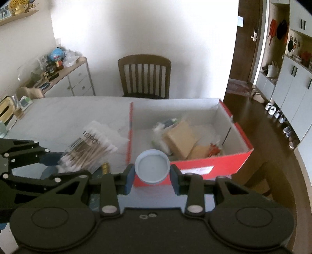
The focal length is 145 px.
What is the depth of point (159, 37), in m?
0.942
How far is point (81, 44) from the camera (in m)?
1.022
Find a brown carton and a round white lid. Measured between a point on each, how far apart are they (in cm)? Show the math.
Brown carton: pixel (181, 137), depth ≈ 35.7 cm
Round white lid: pixel (152, 166), depth ≈ 14.5 cm
Gap in the image plane ≈ 7.5 cm
Depth gap = 35.7 - 14.5 = 21.2 cm
Total distance = √(gap in the image plane² + depth gap²) = √(7.5² + 21.2²) = 22.5 cm
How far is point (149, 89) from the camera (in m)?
1.233
